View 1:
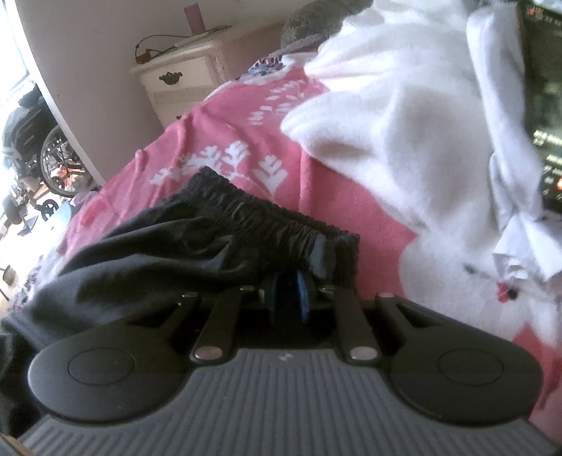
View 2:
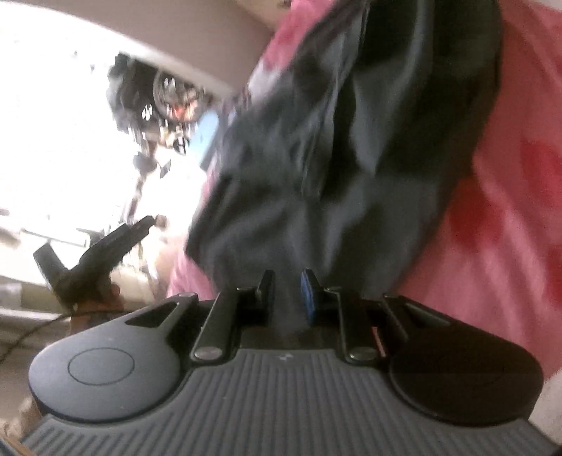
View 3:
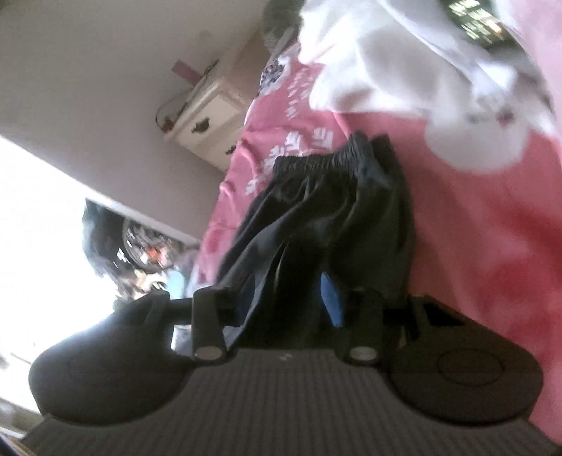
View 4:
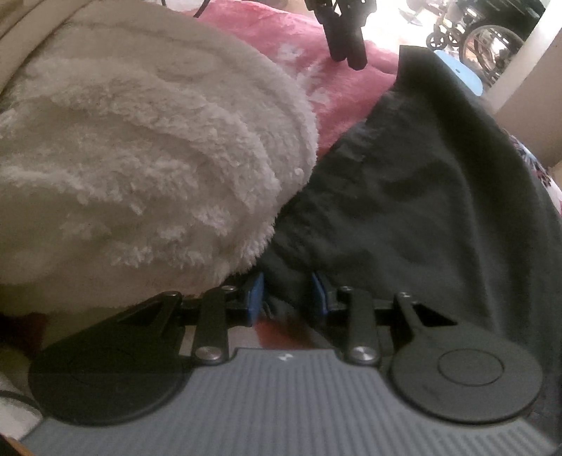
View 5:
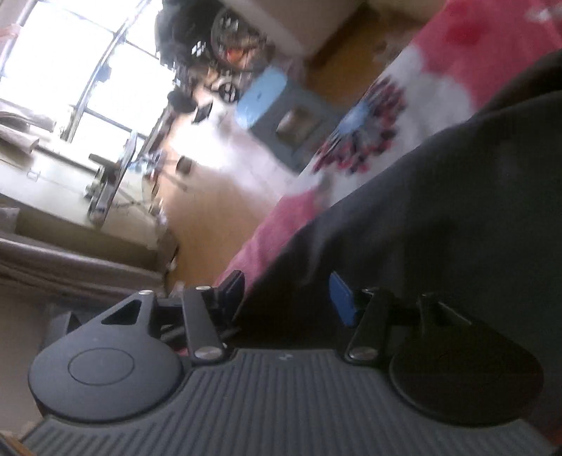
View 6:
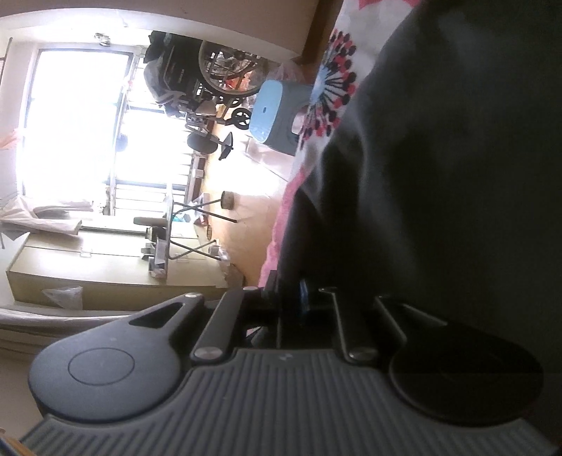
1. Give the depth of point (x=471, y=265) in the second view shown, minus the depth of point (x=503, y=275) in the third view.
2 cm
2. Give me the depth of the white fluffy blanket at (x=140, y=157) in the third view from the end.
9 cm
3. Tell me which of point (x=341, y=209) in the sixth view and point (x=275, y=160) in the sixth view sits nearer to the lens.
Point (x=341, y=209) in the sixth view
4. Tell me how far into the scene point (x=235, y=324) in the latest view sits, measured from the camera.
7 cm
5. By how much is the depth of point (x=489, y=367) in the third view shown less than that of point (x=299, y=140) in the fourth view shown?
10 cm
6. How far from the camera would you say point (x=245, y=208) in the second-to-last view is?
128 cm
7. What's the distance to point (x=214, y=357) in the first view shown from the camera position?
6 cm
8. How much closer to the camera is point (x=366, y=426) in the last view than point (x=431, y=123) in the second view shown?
15 cm
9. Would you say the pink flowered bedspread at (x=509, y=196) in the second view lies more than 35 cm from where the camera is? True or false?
False
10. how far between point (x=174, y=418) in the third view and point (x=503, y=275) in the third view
21 cm
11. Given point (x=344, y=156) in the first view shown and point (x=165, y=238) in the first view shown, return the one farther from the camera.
Point (x=344, y=156) in the first view shown
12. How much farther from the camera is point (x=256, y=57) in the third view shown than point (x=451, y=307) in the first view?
66 cm
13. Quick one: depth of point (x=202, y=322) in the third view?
7 cm
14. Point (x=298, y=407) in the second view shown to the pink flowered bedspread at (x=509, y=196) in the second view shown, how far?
21 cm
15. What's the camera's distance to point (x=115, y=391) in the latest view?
4 cm
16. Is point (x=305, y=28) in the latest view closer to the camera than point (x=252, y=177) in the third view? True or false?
False
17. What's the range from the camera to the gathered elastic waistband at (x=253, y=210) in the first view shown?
15 cm
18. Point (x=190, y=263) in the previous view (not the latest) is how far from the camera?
152 cm
